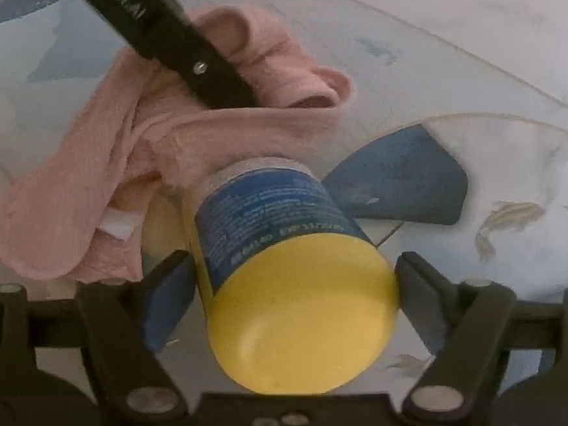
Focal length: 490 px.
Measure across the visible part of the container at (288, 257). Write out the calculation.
Actual size ≈ 5.0 cm
Edges: (199, 293), (383, 256)
Apparent size = √((383 - 199)² + (293 - 256)²) = 188 px
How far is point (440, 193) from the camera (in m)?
0.25
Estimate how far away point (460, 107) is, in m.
0.29
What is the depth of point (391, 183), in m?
0.26
